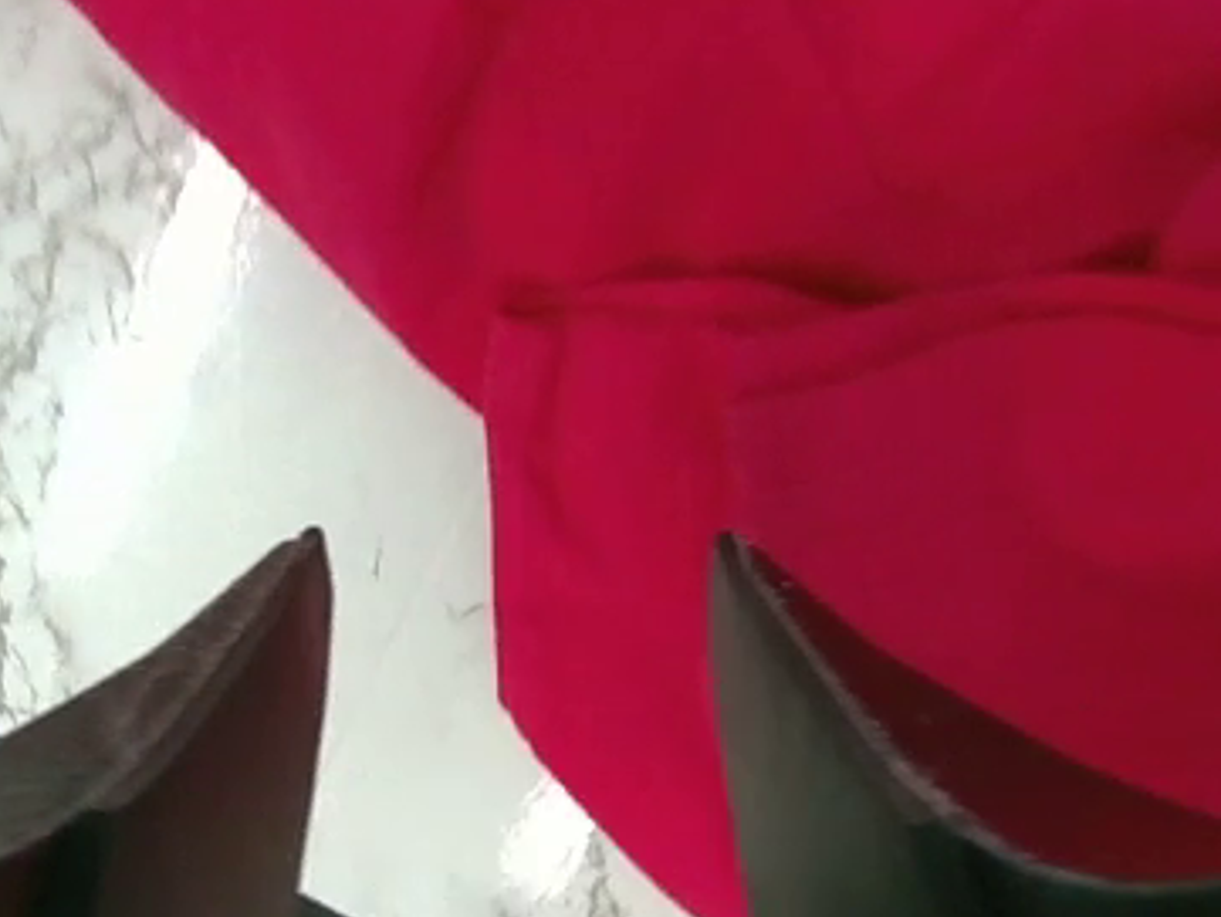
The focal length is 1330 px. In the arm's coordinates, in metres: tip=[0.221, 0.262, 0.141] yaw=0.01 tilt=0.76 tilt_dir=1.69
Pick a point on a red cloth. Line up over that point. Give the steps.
Red cloth: pixel (887, 49)
Spot straight below the gripper: (574, 438)
Error right in the picture ≈ 0.055 m
Error up in the picture ≈ 0.070 m
Picture right, in the arm's axes = (cos(yaw), sin(yaw)) = (cos(0.01), sin(0.01)) = (1.000, 0.010)
Picture up, in the arm's axes = (-sin(yaw), cos(yaw)) = (-0.010, 1.000)
Move = error right · picture right + error up · picture up = 0.055 · (1.000, 0.010) + 0.070 · (-0.010, 1.000) = (0.054, 0.071) m
Target = tip + move = (0.221, 0.262) + (0.054, 0.071) = (0.275, 0.333) m
Distance to move = √(0.054² + 0.071²) = 0.089 m
Lined up already (within 0.02 m)? 0.089 ≥ 0.02, so no
